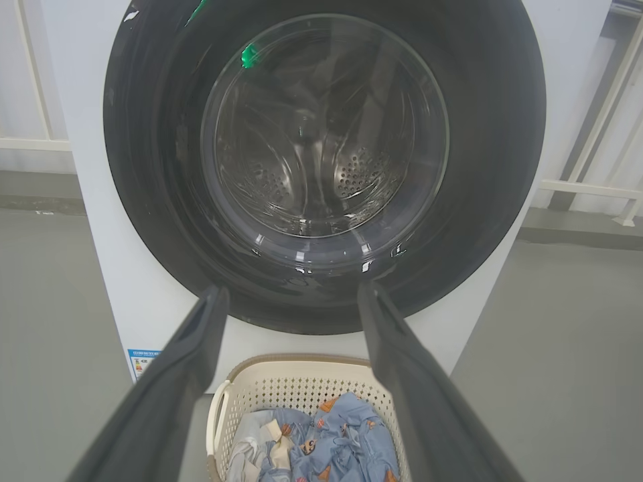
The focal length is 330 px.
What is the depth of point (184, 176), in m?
0.392
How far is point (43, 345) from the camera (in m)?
0.682
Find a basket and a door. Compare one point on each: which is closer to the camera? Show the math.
Basket: pixel (293, 385), depth ≈ 56.1 cm
Door: pixel (155, 167), depth ≈ 37.1 cm
Compare the depths: 37.1 < 56.1
Closer: door
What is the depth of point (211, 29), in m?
0.311
